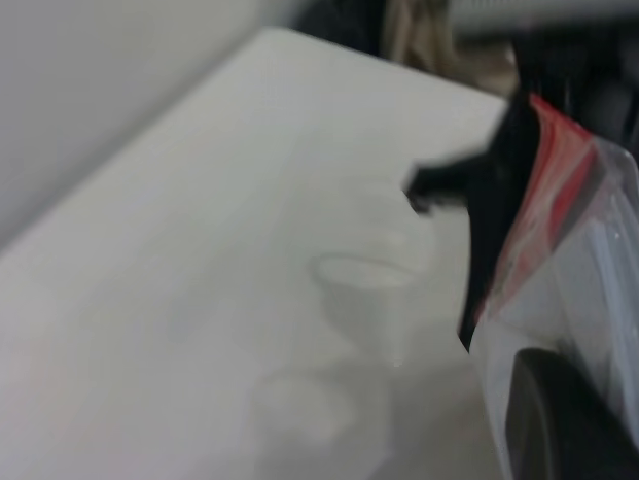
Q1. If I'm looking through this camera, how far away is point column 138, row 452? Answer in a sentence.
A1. Point column 138, row 452 is at a depth of 11.1 inches.

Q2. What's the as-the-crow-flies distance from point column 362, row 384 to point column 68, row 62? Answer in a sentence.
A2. Taking depth into account, point column 362, row 384 and point column 68, row 62 are 12.4 inches apart.

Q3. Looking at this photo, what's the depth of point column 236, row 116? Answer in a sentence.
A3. The camera is separated from point column 236, row 116 by 21.9 inches.

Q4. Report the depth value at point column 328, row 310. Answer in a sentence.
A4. Point column 328, row 310 is at a depth of 15.0 inches.

